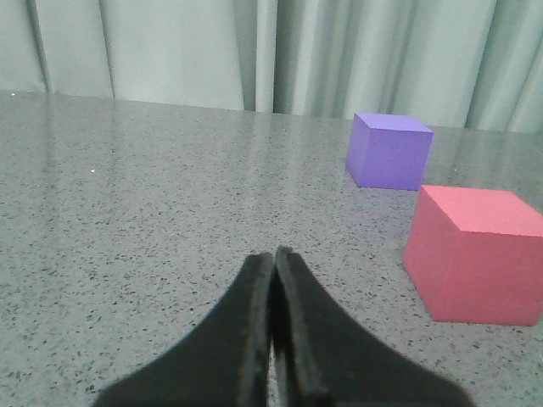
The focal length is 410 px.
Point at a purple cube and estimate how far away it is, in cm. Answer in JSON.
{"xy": [389, 151], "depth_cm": 39.0}
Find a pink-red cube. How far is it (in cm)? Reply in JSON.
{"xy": [475, 252], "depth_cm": 21.8}
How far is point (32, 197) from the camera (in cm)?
32.7
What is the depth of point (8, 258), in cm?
25.4
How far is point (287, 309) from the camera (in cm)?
9.2
